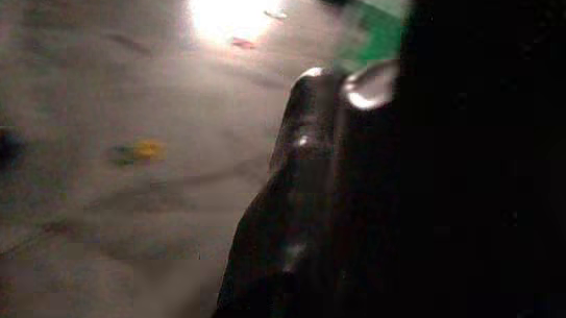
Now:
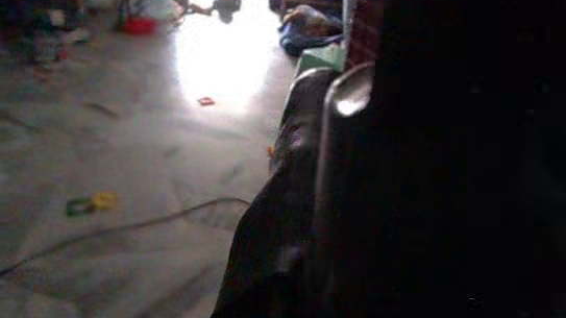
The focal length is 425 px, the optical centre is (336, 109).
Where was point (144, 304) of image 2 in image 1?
[215, 271]
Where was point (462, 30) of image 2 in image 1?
out of view
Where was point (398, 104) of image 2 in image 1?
moved
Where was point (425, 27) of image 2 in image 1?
out of view
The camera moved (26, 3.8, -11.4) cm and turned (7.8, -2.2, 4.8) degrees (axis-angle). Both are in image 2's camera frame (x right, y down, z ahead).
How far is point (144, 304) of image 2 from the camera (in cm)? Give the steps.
Match in image 1: (215, 271)
Lens distortion: small
Corrected for the turn = (215, 271) rotated by (-7.8, 2.2, -4.8) degrees = (242, 349)
Parallax in x = 242 - 144 = 98 px
Pixels from centre = 242 - 336 = -94 px
Depth = (focal length * move right - pixels from centre * move ahead) / parallax = (425 * 26 - (-94) * (-11.4)) / 98 = (11050 - 1071.6) / 98 = 9978.4 / 98 = 101.8 cm
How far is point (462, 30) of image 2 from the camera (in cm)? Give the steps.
Match in image 1: out of view, so can't triangulate
Depth: about 5.7 cm
